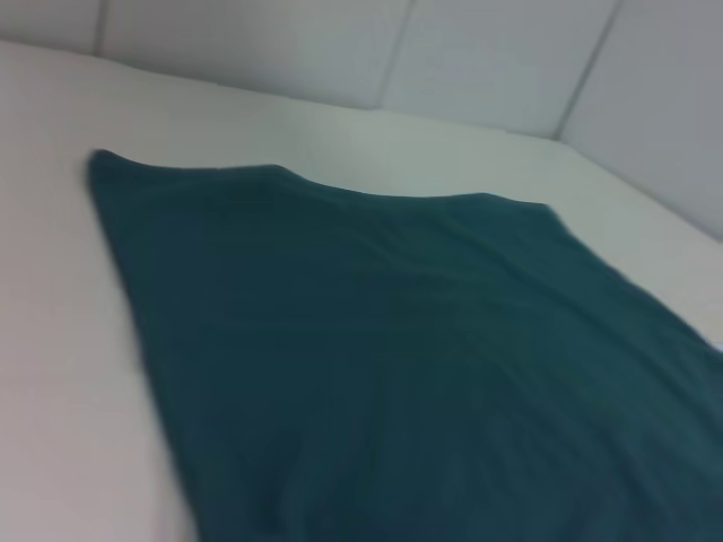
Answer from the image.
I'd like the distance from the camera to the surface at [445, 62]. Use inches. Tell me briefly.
I'd say 39.1in.
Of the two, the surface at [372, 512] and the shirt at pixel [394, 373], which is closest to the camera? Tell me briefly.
Looks like the surface at [372, 512].
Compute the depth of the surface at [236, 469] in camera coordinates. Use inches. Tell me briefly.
About 12.7in from the camera.
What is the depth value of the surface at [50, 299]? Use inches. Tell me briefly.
15.5in, roughly.
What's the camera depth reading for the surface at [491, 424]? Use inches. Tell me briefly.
16.3in or so.
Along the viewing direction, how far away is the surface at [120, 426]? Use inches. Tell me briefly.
About 12.8in.
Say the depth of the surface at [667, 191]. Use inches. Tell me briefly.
Roughly 40.0in.
